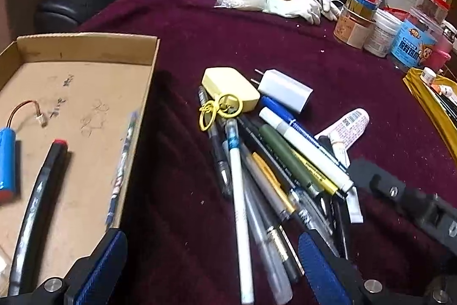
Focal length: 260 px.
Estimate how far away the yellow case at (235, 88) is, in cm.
29.5
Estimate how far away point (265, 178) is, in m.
0.210
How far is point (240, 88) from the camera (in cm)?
27.9
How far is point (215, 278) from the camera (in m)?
0.167
